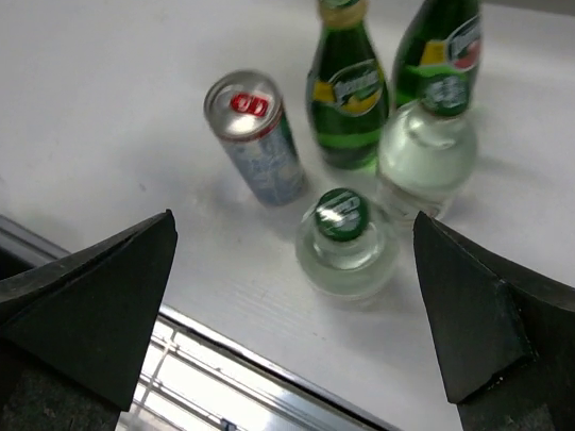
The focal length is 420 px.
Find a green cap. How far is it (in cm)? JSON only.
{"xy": [342, 212], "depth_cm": 20.0}
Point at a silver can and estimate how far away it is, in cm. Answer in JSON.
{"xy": [246, 116], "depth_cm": 26.9}
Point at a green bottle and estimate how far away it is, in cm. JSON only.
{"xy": [347, 93], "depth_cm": 28.4}
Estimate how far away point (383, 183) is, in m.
0.298
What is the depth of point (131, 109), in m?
0.445
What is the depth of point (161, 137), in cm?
42.7
